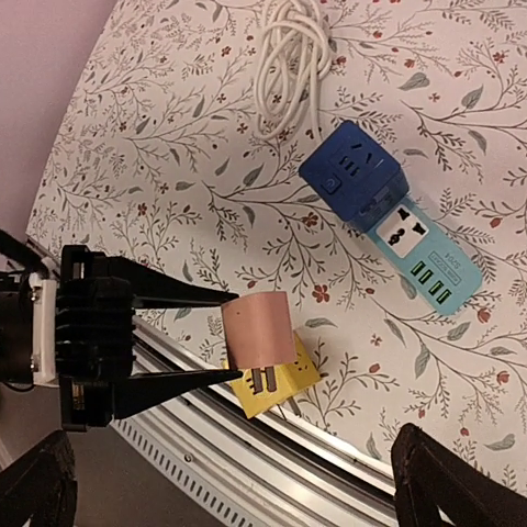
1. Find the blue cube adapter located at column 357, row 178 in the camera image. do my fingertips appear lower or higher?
The fingertips are lower in the camera image.
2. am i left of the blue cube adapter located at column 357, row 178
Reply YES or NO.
YES
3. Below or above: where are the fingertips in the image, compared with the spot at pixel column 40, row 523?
The fingertips appear above the spot at pixel column 40, row 523 in the image.
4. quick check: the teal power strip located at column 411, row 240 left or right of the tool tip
For the teal power strip located at column 411, row 240, it's right.
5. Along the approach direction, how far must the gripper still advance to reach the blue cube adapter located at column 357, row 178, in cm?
Still 19.0 centimeters.
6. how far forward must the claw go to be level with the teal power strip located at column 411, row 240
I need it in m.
0.198 meters along the approach axis.
